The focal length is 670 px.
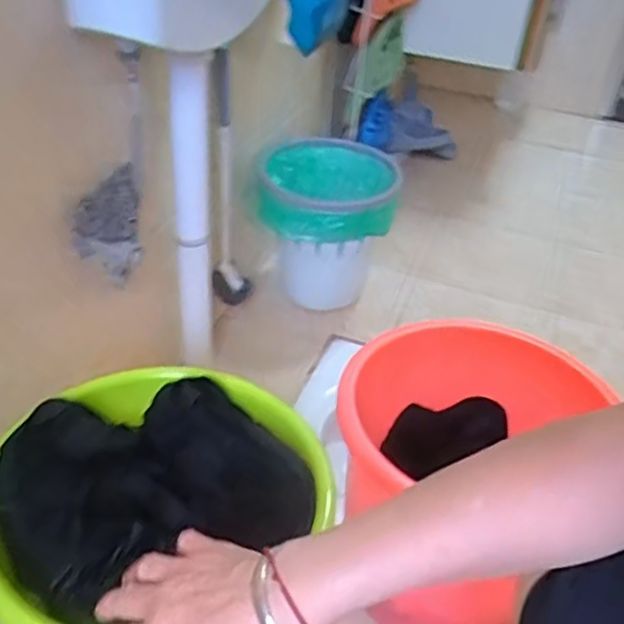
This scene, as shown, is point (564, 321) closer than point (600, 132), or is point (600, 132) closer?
point (564, 321)

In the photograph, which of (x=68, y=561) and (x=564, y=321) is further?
(x=564, y=321)

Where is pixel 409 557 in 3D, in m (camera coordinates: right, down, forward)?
(0.051, 0.129, 0.349)

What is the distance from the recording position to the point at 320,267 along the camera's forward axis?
1.23 metres

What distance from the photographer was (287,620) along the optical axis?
1.155 ft

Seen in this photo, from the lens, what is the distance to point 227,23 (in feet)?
2.82

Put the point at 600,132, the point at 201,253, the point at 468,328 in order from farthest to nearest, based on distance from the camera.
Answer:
the point at 600,132, the point at 201,253, the point at 468,328

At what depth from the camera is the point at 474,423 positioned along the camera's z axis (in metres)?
0.87

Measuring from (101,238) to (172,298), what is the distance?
24.5 centimetres

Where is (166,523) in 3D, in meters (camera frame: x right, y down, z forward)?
(-0.125, 0.181, 0.570)

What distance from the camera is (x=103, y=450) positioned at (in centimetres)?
63.9

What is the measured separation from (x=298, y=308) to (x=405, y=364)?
444 mm

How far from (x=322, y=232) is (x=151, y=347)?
361 millimetres

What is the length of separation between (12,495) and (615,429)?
1.526 ft

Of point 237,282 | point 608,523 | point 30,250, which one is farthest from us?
point 237,282

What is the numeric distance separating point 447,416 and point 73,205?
538mm

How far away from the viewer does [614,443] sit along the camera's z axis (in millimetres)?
336

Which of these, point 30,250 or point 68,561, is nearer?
point 68,561

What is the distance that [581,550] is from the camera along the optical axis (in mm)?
346

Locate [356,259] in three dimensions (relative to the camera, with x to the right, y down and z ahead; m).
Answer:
(0.081, -0.097, 1.222)

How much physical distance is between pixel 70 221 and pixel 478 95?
5.509 feet

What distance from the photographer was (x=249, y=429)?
64.4 cm

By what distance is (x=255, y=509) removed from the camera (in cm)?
57.1
